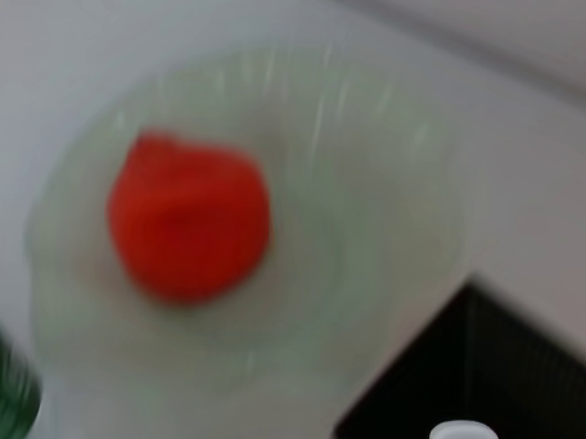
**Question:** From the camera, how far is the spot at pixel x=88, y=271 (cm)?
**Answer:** 40.2

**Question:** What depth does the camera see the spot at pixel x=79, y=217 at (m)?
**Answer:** 0.409

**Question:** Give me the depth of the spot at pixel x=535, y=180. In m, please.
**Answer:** 0.431

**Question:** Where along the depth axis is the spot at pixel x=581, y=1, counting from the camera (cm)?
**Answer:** 41.5

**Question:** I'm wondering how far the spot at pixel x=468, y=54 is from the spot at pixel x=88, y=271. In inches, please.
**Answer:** 10.6

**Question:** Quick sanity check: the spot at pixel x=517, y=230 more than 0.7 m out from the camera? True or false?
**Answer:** false

